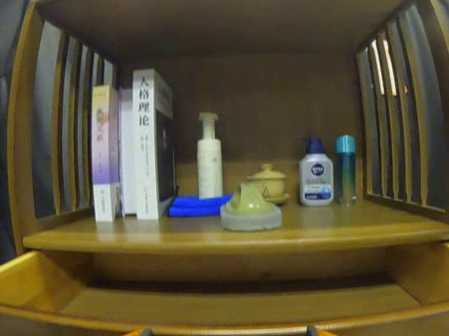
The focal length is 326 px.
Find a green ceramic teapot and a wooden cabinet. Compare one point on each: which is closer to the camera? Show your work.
Green ceramic teapot: pixel (252, 206), depth ≈ 38.6 cm
Wooden cabinet: pixel (240, 14), depth ≈ 44.3 cm
Comparison: 38.6 < 44.3
Closer: green ceramic teapot
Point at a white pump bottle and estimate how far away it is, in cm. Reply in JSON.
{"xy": [209, 155], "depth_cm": 56.5}
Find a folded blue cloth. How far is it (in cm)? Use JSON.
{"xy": [197, 206], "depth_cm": 51.8}
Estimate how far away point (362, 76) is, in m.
0.594
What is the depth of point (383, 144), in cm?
53.8
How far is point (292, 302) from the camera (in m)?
0.403
